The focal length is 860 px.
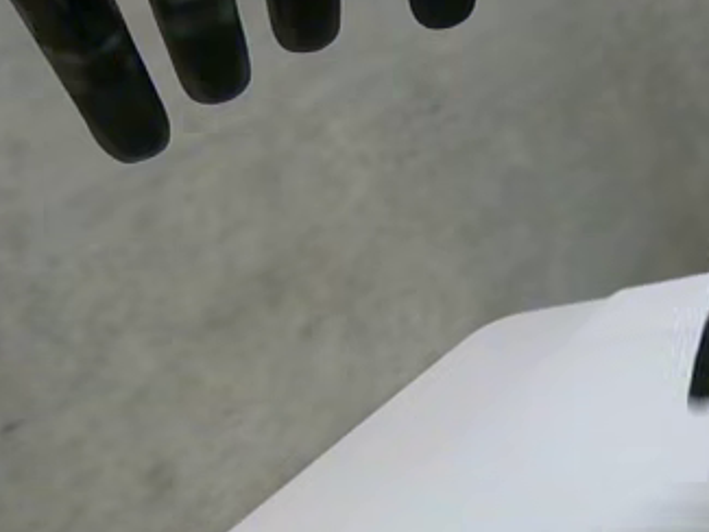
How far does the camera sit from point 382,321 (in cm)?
89.1

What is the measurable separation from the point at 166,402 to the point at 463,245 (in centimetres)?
41.4

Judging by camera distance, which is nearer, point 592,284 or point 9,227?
point 9,227

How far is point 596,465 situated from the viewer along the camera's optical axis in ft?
1.742

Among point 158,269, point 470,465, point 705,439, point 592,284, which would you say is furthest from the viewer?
point 592,284

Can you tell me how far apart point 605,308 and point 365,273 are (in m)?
0.246

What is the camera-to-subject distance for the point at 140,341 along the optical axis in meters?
0.718

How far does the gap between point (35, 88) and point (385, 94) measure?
1.231ft

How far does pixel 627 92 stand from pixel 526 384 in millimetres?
731

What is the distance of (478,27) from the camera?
1081 millimetres

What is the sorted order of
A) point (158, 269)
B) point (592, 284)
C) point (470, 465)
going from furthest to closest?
point (592, 284) → point (158, 269) → point (470, 465)

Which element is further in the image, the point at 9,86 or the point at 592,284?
the point at 592,284

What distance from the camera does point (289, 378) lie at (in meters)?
0.803

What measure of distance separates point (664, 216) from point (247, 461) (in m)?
0.847

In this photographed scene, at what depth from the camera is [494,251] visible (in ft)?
3.369

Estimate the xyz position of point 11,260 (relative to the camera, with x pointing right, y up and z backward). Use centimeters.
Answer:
(-24.9, 0.2, -66.6)

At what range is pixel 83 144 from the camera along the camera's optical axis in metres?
0.720

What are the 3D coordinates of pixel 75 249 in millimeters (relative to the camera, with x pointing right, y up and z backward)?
(-213, 11, -697)

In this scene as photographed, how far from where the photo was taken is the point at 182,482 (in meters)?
0.715

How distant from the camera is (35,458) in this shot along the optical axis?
25.51 inches

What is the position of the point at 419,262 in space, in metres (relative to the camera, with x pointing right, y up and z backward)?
(0.073, 0.003, -0.943)

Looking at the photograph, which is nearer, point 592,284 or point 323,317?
point 323,317

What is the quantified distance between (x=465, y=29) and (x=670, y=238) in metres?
0.506
